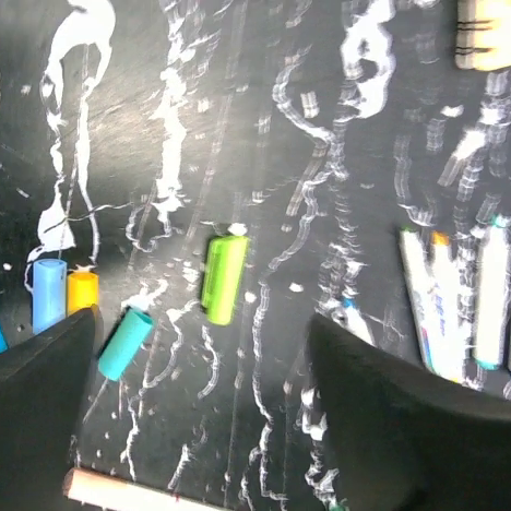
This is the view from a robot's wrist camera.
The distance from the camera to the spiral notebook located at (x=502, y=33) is 21 cm.
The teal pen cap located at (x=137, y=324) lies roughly 5 cm from the fingertips.
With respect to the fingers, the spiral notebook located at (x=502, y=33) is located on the right.
